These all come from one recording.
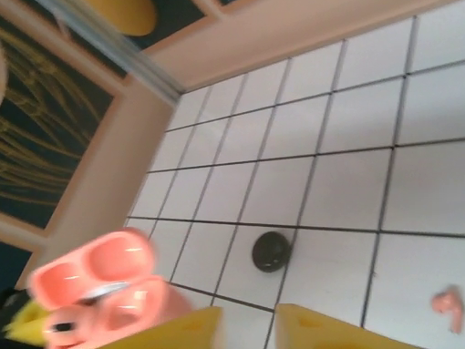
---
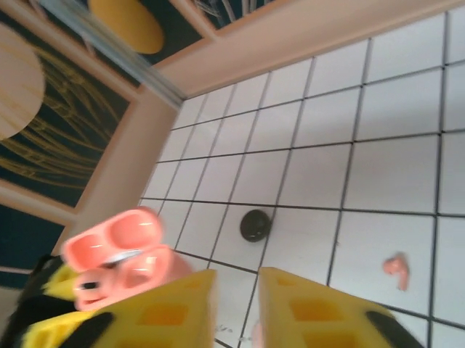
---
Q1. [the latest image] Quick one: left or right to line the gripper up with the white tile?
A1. right

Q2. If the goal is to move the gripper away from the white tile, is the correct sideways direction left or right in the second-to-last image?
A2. left

